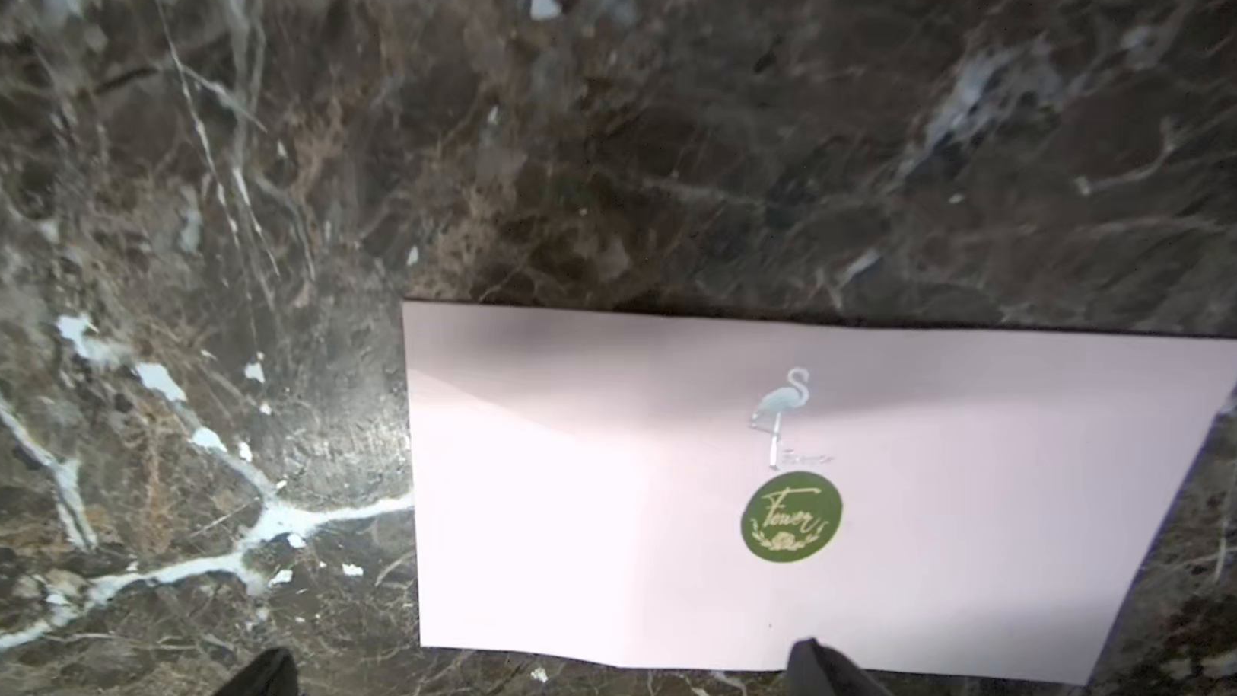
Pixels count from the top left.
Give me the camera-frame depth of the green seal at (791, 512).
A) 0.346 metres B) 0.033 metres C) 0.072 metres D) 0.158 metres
D
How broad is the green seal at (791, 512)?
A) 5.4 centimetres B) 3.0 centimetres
B
